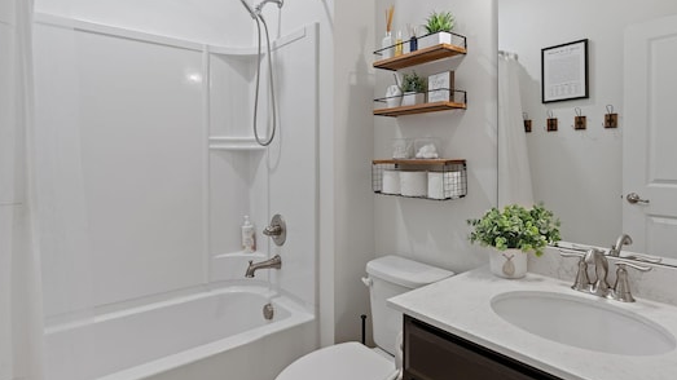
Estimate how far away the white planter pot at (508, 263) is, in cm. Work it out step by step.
Opposite edges: (489, 263), (527, 263)
Physical size: about 13.3 cm
Size in the image = 527 - 489 = 38 px
Focal length: about 380 px
Distance from the camera = focal length * physical size / size in the image = 380 * 13.3 / 38 = 133.0 cm
